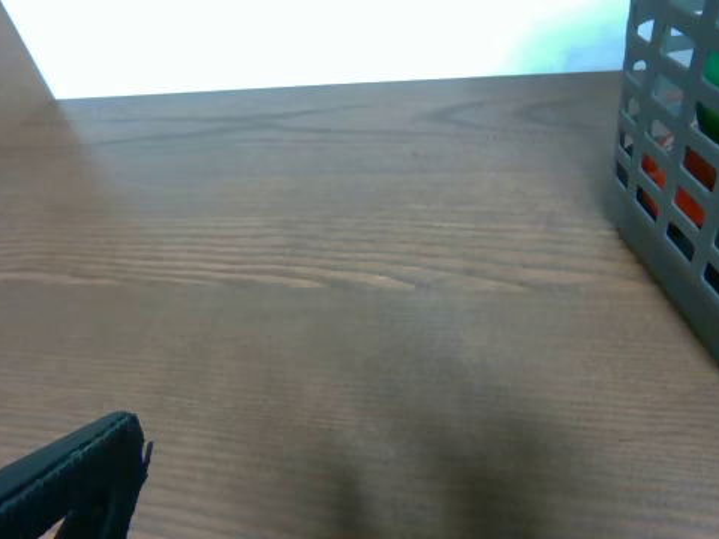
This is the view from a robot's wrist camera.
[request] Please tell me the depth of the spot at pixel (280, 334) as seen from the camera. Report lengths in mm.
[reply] 311 mm
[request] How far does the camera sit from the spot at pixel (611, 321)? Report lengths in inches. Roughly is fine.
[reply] 11 in
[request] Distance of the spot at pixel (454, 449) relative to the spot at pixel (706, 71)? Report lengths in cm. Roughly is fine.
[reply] 21 cm
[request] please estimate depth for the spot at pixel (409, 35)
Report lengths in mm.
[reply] 557 mm
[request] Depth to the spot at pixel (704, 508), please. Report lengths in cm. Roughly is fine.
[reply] 20 cm
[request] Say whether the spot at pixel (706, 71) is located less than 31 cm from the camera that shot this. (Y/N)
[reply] Y
